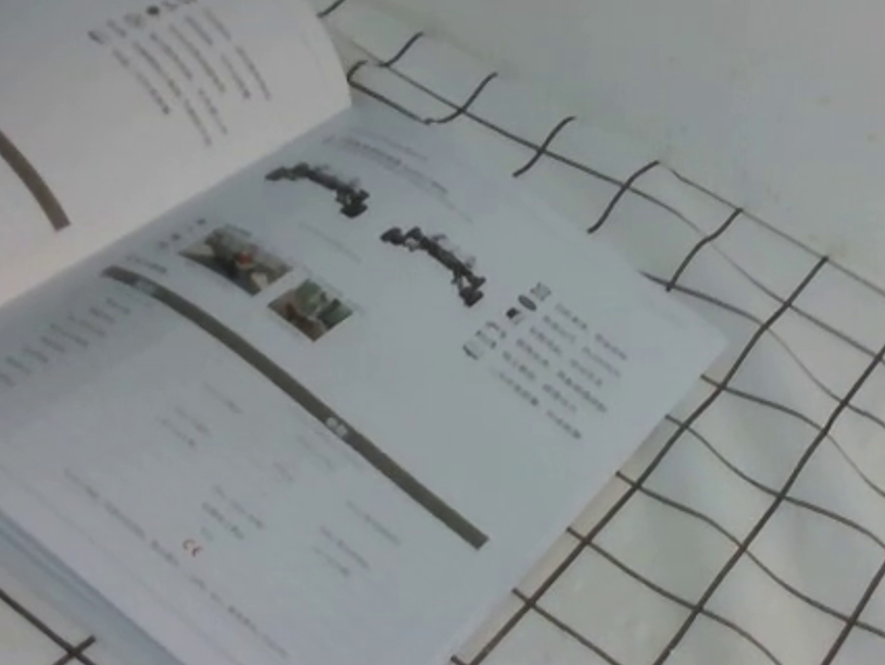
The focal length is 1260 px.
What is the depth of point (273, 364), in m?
0.464
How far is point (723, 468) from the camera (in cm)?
49.8
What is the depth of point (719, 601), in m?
0.452
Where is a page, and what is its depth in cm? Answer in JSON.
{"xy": [302, 427], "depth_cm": 44.8}
